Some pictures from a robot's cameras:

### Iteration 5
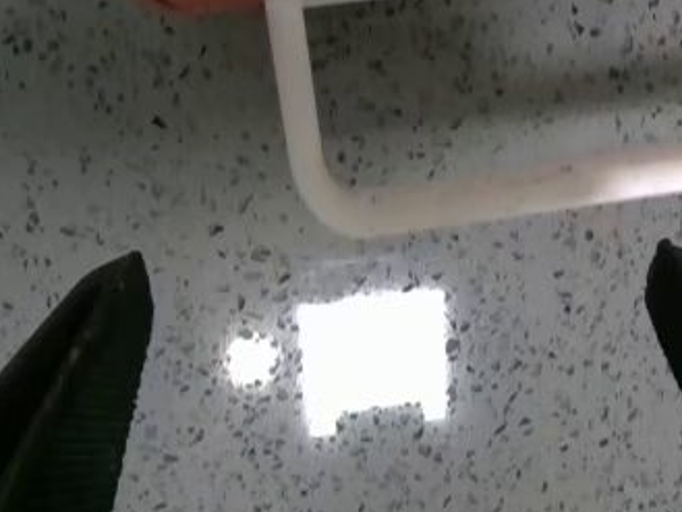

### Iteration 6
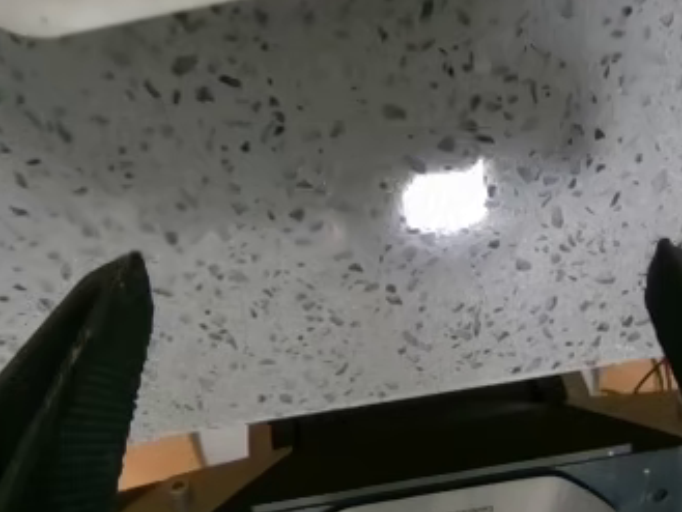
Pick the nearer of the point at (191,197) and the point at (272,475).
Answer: The point at (191,197).
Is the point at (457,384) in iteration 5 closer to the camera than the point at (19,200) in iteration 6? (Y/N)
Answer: N.
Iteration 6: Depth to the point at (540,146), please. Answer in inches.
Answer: 5.8 inches.
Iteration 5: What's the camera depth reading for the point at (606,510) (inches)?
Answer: 8.9 inches.
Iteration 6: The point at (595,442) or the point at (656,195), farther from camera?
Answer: The point at (595,442).
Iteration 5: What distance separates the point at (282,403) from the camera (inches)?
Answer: 7.9 inches.
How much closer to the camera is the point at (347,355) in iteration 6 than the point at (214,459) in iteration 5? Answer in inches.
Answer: 1.2 inches.
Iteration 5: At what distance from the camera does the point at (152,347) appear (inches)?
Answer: 7.6 inches.
